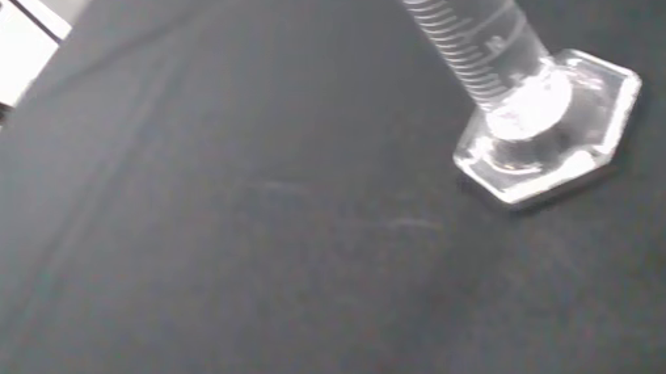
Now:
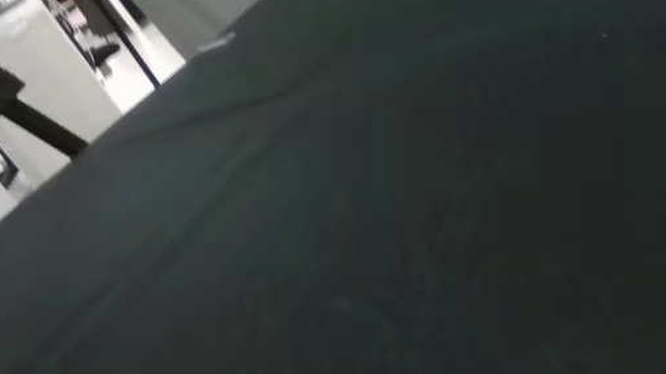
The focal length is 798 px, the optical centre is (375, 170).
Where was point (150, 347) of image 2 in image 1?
[119, 257]
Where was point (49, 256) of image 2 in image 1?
[5, 211]
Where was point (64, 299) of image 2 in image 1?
[33, 242]
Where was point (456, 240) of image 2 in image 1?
[347, 115]
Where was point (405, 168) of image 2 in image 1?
[298, 66]
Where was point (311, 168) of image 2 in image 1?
[220, 83]
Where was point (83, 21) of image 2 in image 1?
out of view
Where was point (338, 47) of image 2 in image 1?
out of view
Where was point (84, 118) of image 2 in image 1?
out of view
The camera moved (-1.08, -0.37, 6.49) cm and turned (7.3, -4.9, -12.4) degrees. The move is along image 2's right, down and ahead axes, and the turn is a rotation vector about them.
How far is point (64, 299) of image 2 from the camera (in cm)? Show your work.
Same point in image 1: (33, 242)
Lens distortion: small
Without the rotation = (33, 242) rotated by (-7.3, 4.9, 12.4) degrees = (89, 274)
Parallax in x = 89 - 64 = 25 px
Pixels from centre = 89 - 375 = -286 px
Depth = (focal length * move right - pixels from centre * move ahead) / parallax = (798 * (-1.08) - (-286) * 6.49) / 25 = (-861.84 - (-1856.14)) / 25 = 994.3 / 25 = 39.8 cm
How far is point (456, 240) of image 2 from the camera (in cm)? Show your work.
Same point in image 1: (347, 115)
Lens distortion: small
Without the rotation = (347, 115) rotated by (-7.3, 4.9, 12.4) degrees = (416, 219)
Parallax in x = 416 - 456 = -40 px
Pixels from centre = 416 - 375 = 41 px
Depth = (focal length * move right - pixels from centre * move ahead) / parallax = (798 * (-1.08) - 41 * 6.49) / (-40) = (-861.84 - 266.09) / (-40) = -1127.93 / (-40) = 28.2 cm
